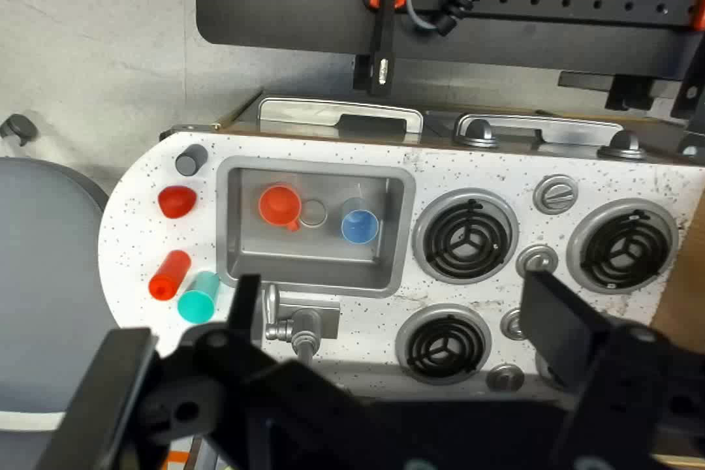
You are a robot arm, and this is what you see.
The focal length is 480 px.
**Question:** I'm curious how wide the blue cup near <360, 226> is. Roughly is fine.
**Answer:** I'd say 0.05 m.

**Question:** Estimate the camera's range to the blue cup near <360, 226>. Roughly is fine.
**Answer:** Roughly 0.63 m.

**Question:** Would a 0.074 m slot accommodate the red-orange cup near <280, 205> widthwise?
**Answer:** Yes.

**Question:** Tell me how far it is between the blue cup near <360, 226> and the grey sink near <316, 268>. Roughly is fine.
**Answer:** Looks like 0.11 m.

**Question:** Depth estimate for the red-orange cup near <280, 205>, please. Roughly is fine.
**Answer:** About 0.66 m from the camera.

